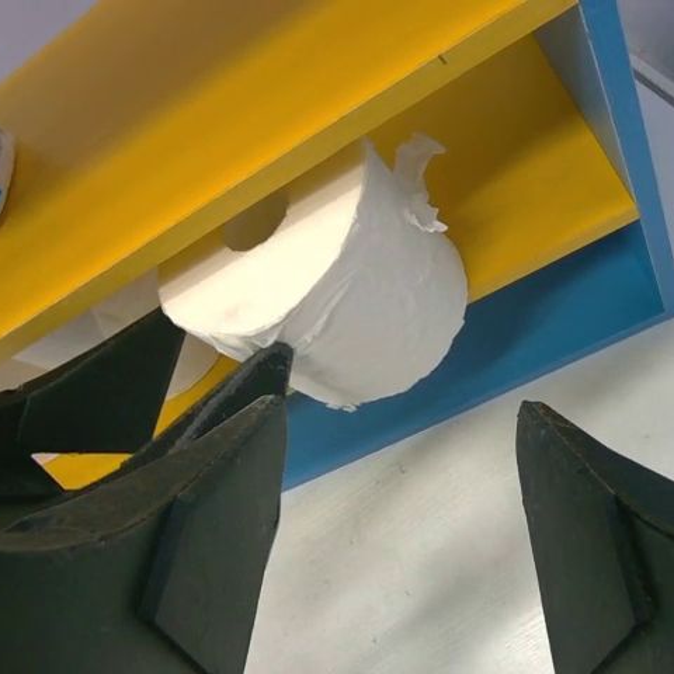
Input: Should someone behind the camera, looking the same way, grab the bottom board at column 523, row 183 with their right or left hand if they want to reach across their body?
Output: Left
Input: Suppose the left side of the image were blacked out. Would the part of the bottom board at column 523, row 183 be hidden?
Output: No
